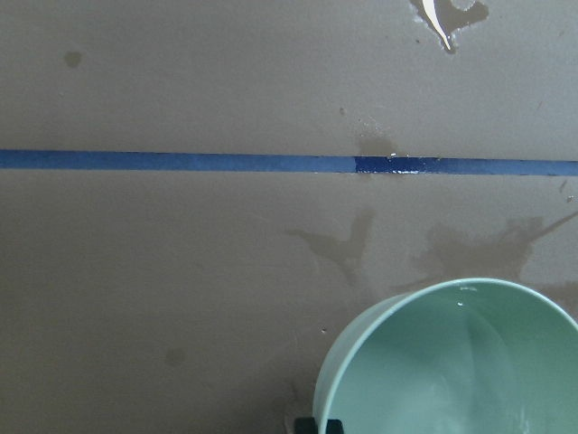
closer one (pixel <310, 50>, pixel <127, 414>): Pixel <127, 414>
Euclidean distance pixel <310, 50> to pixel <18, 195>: 7 inches
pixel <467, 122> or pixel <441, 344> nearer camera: Pixel <441, 344>
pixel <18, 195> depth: 8 inches
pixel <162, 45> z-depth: 9 inches
